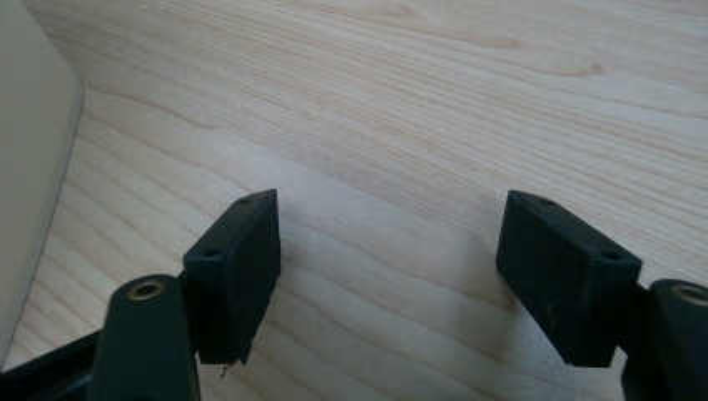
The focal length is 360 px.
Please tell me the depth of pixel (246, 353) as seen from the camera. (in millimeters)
It's 72 millimetres away.
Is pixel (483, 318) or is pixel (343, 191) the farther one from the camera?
Pixel (343, 191), I'd say.
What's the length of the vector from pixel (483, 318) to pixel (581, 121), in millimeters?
Around 85 millimetres.
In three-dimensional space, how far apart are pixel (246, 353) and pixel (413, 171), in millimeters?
roughly 77 millimetres
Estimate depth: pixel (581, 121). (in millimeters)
Roughly 133 millimetres from the viewpoint.
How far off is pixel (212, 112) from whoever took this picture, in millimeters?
It's 137 millimetres away.
